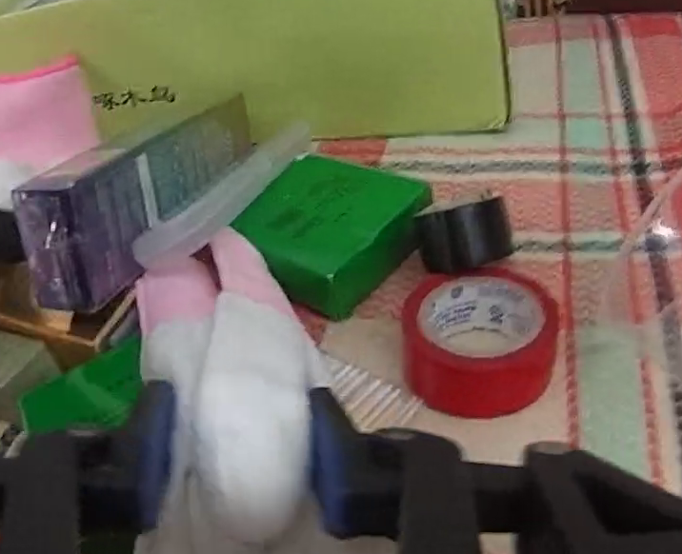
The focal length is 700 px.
Compare pixel <386, 357> with pixel <390, 184>: which one is closer to the camera? pixel <386, 357>
Compare the purple carton at pixel <130, 204> with pixel <318, 210>: which one is closer to the camera? the purple carton at pixel <130, 204>
Compare pixel <350, 114> with pixel <38, 236>: which one is closer to the camera? pixel <38, 236>
